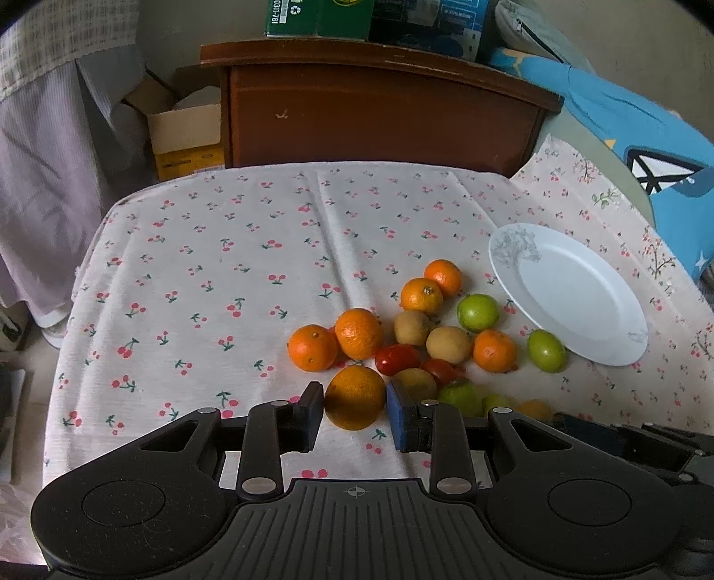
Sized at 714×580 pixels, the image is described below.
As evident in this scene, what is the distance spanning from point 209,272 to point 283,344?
0.098 meters

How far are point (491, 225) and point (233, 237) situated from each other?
0.947 ft

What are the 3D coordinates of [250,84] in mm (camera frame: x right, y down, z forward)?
(-125, -260, 309)

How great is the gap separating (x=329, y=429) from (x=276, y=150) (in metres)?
0.347

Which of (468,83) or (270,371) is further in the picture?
(468,83)

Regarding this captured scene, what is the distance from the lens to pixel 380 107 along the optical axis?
36.4 cm

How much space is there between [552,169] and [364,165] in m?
0.286

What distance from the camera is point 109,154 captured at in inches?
14.46

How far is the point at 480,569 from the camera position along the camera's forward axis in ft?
0.123

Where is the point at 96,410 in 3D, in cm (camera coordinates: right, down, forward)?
(-16.9, 6.6, 15.9)

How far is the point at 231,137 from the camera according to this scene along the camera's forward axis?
0.361 metres

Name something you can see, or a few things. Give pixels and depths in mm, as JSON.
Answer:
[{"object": "white plate", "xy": [576, 290], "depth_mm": 302}, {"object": "brown wooden cabinet", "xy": [379, 116], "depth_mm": 375}, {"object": "cardboard box", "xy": [185, 134], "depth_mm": 430}, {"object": "cherry-print cloth", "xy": [201, 268], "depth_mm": 260}]

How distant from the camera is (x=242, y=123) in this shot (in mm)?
344

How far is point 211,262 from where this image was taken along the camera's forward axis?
0.872 feet

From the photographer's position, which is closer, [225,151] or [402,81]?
[402,81]

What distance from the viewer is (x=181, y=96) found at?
581 millimetres

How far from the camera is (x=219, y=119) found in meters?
0.431

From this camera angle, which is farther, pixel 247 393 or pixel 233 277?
pixel 233 277
